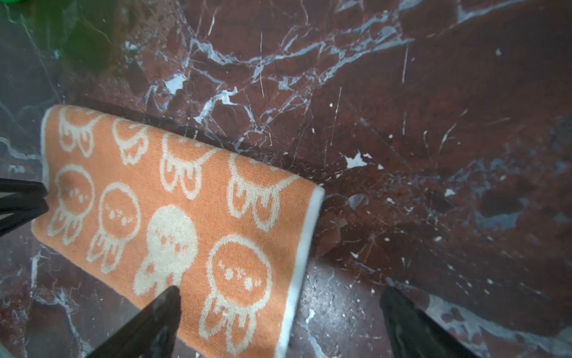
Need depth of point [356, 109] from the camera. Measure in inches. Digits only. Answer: 5.0
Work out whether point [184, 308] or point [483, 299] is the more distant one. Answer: point [184, 308]
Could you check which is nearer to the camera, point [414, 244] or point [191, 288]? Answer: point [414, 244]
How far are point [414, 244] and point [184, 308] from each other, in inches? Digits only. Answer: 6.1
